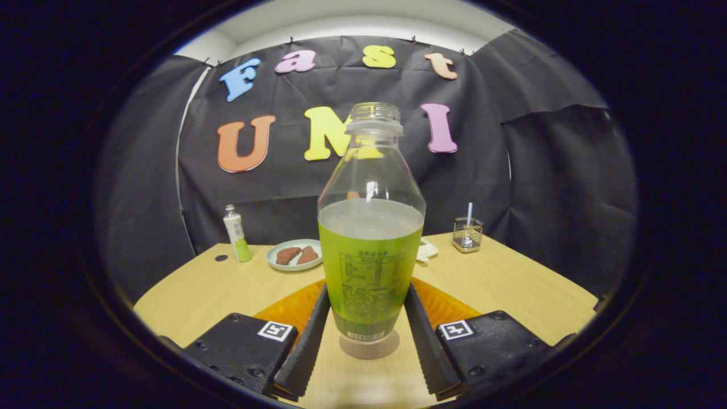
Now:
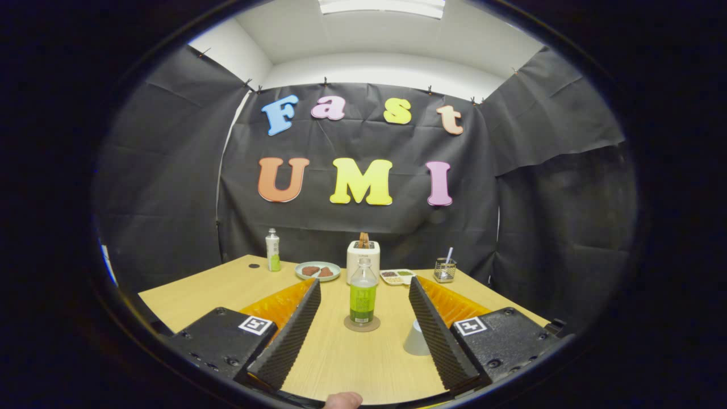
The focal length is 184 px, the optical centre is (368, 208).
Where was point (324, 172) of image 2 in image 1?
[294, 127]
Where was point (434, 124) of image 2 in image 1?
[423, 68]
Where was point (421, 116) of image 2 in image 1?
[408, 61]
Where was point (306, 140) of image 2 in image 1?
[271, 96]
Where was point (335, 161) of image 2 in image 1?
[307, 112]
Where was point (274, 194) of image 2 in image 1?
[236, 163]
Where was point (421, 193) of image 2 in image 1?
[419, 139]
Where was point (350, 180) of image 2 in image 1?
[327, 130]
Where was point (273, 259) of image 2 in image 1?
[238, 246]
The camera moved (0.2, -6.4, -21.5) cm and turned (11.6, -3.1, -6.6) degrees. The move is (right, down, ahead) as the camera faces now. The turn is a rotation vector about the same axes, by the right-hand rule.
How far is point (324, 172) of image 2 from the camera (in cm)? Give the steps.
Match in image 1: (294, 127)
Lens distortion: too large to triangulate
Estimated depth ~ 92.9 cm
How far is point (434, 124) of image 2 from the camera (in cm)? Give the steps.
Match in image 1: (423, 68)
Lens distortion: too large to triangulate
Estimated depth ~ 97.4 cm
